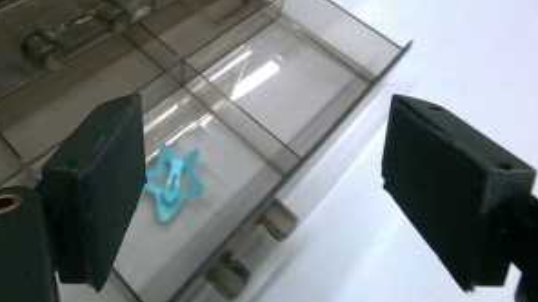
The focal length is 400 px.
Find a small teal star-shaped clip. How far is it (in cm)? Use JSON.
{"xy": [169, 195], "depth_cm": 14.7}
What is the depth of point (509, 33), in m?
0.24
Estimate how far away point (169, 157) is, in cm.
15.7
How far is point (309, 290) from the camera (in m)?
0.14
